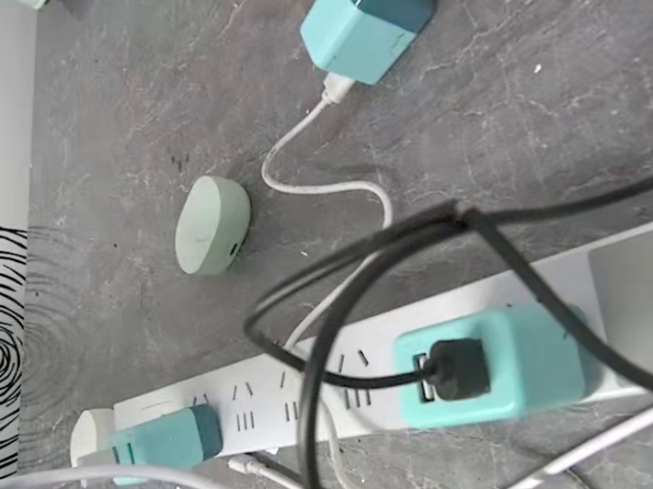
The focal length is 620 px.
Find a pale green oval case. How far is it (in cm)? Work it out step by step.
Location: (211, 223)
Edges: (194, 275), (230, 179)
Apparent span = √((230 − 194)² + (275 − 179)²) = 103 px
True span ≈ 5.8 cm
Depth = focal length × true span ÷ apparent span = 620 × 5.8 ÷ 103 = 34.9 cm
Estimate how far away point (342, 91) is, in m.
0.30
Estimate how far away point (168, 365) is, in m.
0.40
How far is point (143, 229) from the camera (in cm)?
45.3
